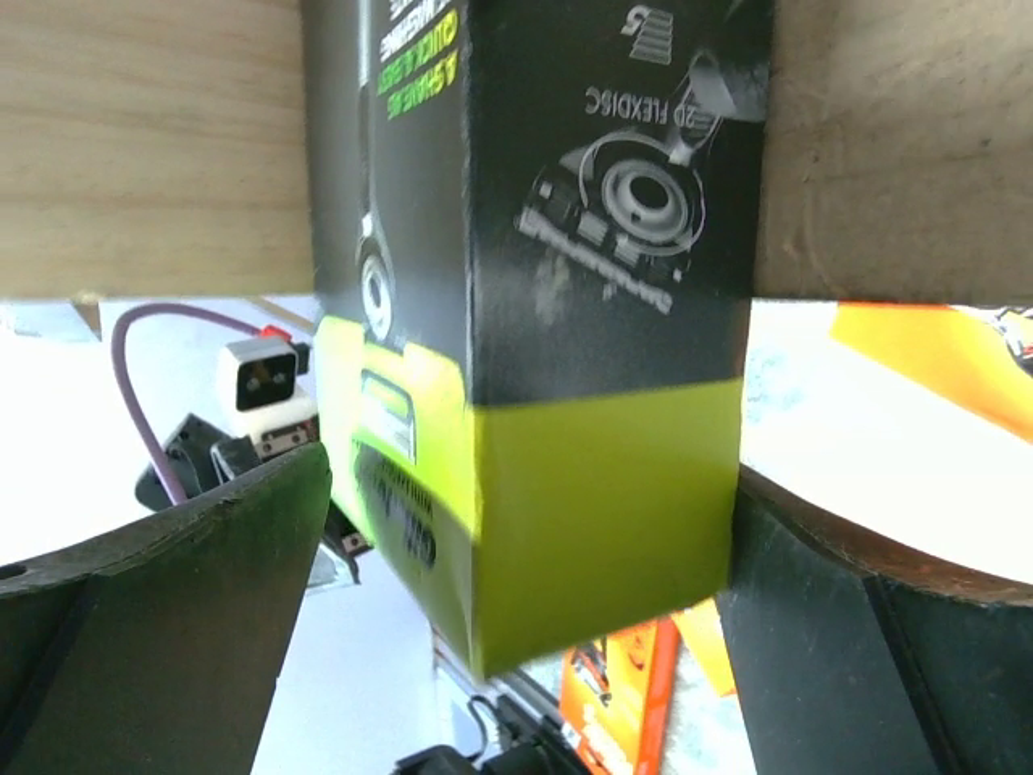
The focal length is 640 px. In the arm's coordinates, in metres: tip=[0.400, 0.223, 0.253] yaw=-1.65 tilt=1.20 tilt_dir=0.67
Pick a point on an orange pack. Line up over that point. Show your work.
Orange pack: at (618, 677)
Going straight down, the gripper lands at: (981, 397)
Gap right in the picture ≈ -0.229 m
Gap up in the picture ≈ -0.243 m
Picture right, in the arm's axes = (cos(yaw), sin(yaw)) = (cos(-1.65), sin(-1.65)) = (-0.079, -0.997)
Picture up, in the arm's axes = (-sin(yaw), cos(yaw)) = (0.997, -0.079)
Move = gap right × picture right + gap up × picture up = -0.229 × (-0.079, -0.997) + (-0.243) × (0.997, -0.079) = (-0.224, 0.248) m
New position = tip + move = (0.400, 0.223) + (-0.224, 0.248) = (0.176, 0.471) m
Length of the move = √((-0.224)² + 0.248²) = 0.334 m
Lined up to begin with (within 0.02 m)? 0.334 ≥ 0.02, so no
